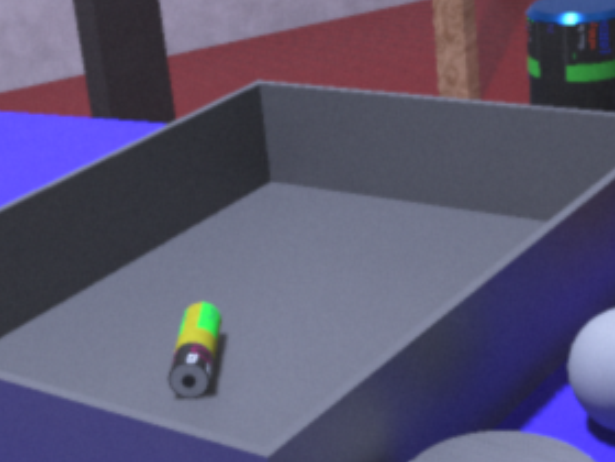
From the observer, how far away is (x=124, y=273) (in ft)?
2.883

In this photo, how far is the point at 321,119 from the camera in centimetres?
96.0

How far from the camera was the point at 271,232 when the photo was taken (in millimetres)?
918

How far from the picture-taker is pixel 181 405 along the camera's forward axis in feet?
2.345

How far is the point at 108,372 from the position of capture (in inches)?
29.76

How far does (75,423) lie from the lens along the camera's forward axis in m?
0.582

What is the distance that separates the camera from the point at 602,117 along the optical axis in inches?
33.14
